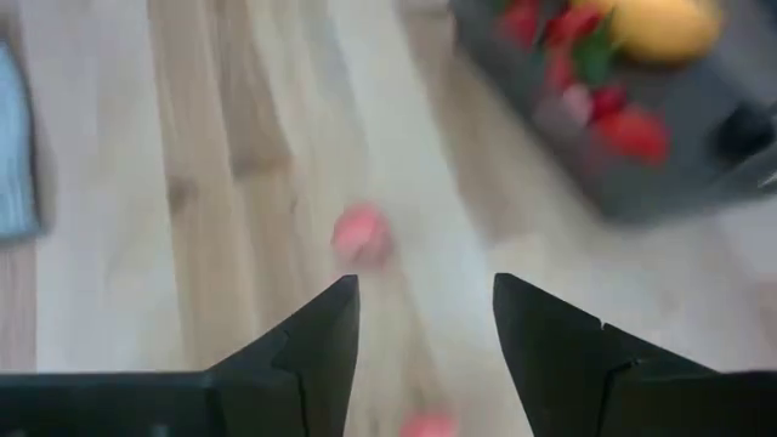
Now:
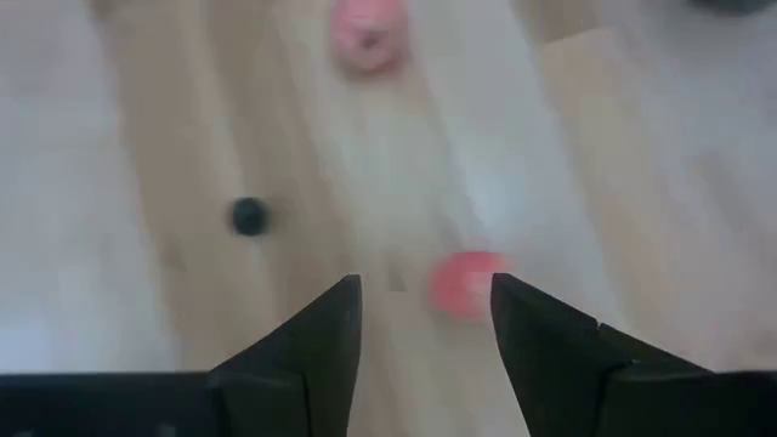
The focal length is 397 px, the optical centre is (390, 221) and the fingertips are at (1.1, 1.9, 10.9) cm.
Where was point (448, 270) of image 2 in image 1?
[411, 427]
